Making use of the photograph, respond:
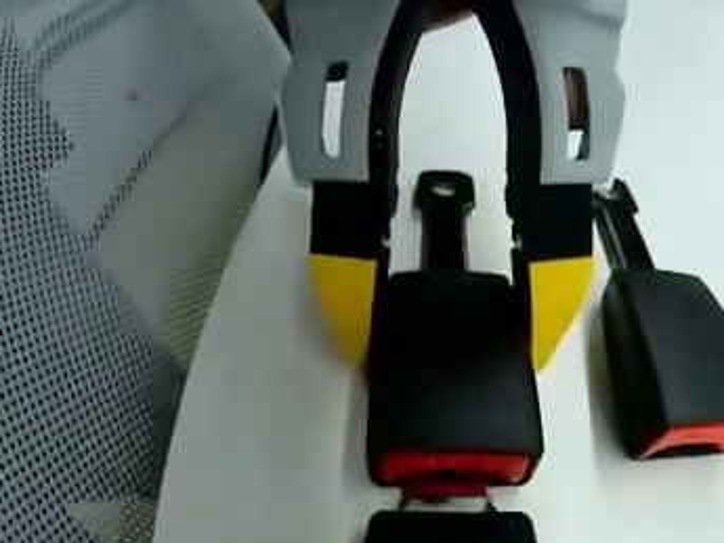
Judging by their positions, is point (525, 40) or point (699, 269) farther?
point (699, 269)

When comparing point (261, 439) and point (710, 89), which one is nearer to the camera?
point (261, 439)

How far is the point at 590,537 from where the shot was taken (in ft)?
0.371

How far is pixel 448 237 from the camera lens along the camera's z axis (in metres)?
0.190

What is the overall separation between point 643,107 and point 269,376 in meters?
0.341

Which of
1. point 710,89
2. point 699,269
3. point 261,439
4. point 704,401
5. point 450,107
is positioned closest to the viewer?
point 704,401

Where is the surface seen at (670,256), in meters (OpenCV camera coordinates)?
(0.155, -0.014, 0.188)

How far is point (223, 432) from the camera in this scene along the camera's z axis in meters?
0.155

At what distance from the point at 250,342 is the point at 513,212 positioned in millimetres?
115

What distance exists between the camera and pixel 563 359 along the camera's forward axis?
0.520 ft

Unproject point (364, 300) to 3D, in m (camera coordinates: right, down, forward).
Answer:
(0.001, 0.010, 0.147)

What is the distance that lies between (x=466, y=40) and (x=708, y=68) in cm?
31.9

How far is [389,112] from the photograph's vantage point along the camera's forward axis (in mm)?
133

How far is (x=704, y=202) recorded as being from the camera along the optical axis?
21.6cm

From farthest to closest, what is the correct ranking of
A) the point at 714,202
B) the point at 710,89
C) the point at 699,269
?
the point at 710,89 > the point at 714,202 > the point at 699,269

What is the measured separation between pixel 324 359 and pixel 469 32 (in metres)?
0.388

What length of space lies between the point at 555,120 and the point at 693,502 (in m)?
0.144

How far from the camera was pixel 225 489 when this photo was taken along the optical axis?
14.1cm

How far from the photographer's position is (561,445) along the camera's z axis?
0.448 feet

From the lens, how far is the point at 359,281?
14.5cm

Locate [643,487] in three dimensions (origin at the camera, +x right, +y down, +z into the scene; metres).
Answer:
(0.098, 0.074, 0.120)

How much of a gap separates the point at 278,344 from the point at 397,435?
2.93 inches

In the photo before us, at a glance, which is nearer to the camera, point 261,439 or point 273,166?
point 261,439
